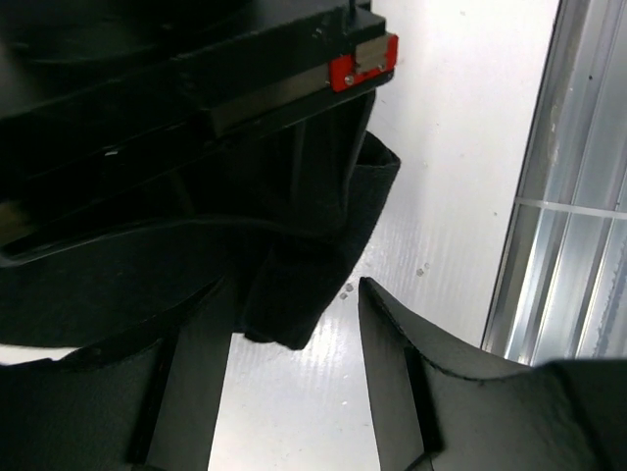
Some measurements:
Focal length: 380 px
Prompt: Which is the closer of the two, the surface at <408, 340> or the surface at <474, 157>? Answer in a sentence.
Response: It's the surface at <408, 340>.

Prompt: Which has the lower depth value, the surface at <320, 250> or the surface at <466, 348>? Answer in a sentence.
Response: The surface at <466, 348> is nearer the lens.

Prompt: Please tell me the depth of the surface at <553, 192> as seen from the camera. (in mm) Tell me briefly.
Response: Approximately 206 mm.

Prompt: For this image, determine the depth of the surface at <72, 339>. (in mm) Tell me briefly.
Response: 175 mm or so.

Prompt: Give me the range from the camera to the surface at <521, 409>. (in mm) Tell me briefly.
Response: Depth: 41 mm.

